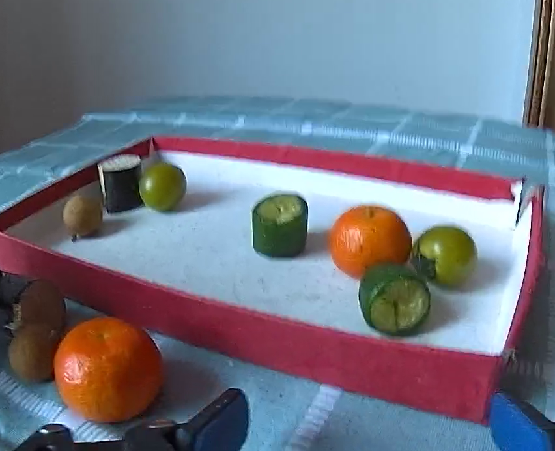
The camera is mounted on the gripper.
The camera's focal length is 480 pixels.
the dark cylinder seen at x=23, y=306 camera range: 20.3 cm
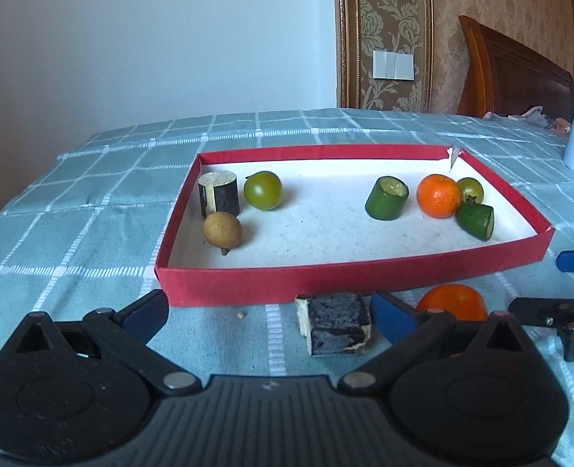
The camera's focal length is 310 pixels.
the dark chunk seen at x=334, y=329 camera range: 13.8 cm
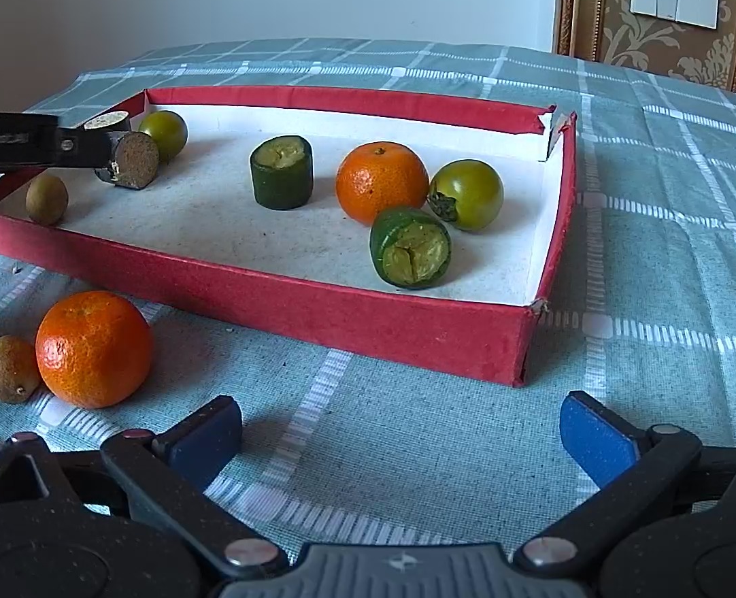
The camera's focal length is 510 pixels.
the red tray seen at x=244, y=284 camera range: 17.1 cm
